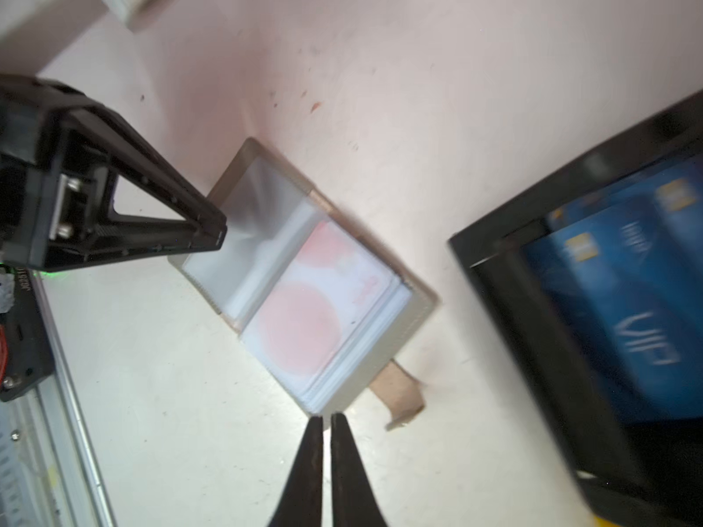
[request] I'm trying to tell which is farther from the camera, pixel column 641, row 72 or pixel column 544, row 393. Return JSON.
[reply] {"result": "pixel column 641, row 72"}
[request] How far away from the viewer does pixel column 321, row 475 sit? Report lengths in inches. Return JSON.
[reply] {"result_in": 2.7}
[request] What's the distance to pixel column 677, row 454 from the camera position? Report lengths in inches. Return JSON.
[reply] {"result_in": 4.8}
[request] How much distance separates the camera from pixel column 372, row 159? Report lengths in inches. Return JSON.
[reply] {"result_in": 7.2}
[request] What is the direct line distance between pixel column 544, row 393 and pixel column 321, row 475? Report lengths in inches. Return JSON.
[reply] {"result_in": 4.0}
[request] Tell me the distance between the camera and pixel column 200, row 492. Report lengths in inches. Return JSON.
[reply] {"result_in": 8.1}
[request] In the actual world, pixel column 163, row 30 is how far from pixel column 372, row 159? Report lengths in inches. Return JSON.
[reply] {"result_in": 8.0}
[request] Distance from pixel column 677, row 454 to pixel column 200, row 492? Report lengths in inches. Return JSON.
[reply] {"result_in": 10.3}
